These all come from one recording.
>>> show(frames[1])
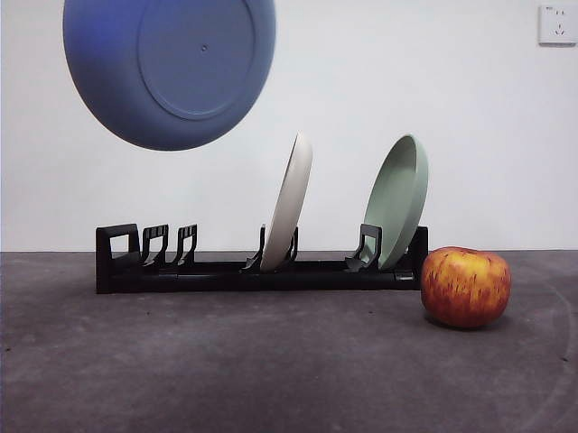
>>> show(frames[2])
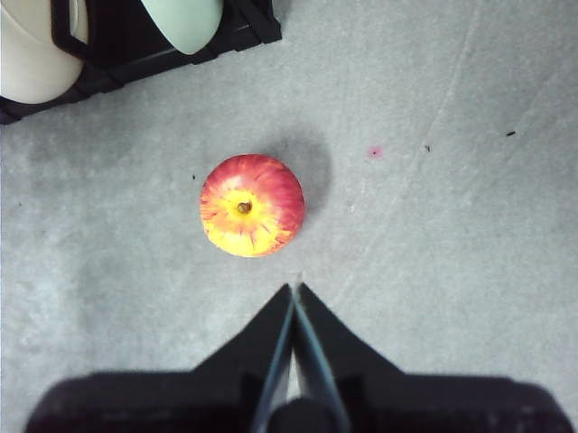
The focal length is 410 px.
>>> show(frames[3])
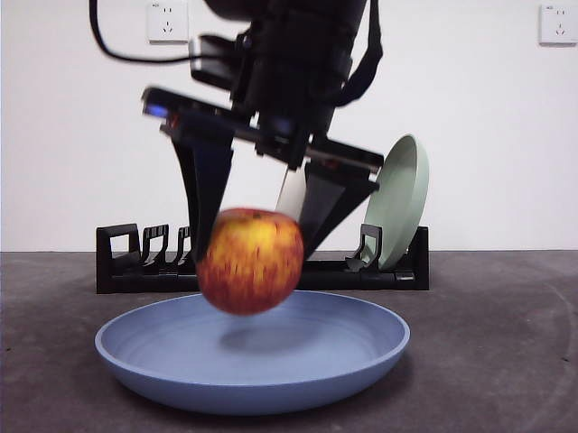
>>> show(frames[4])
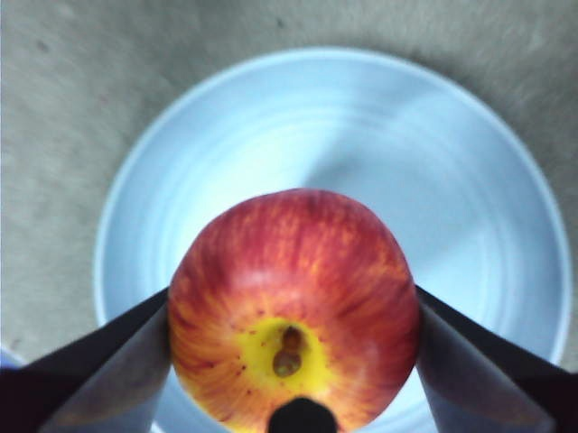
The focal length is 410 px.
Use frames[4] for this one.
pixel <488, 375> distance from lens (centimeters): 8.5
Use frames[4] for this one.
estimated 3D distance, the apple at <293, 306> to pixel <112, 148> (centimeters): 15.5
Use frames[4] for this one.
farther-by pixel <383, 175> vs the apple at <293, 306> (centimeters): 9.8
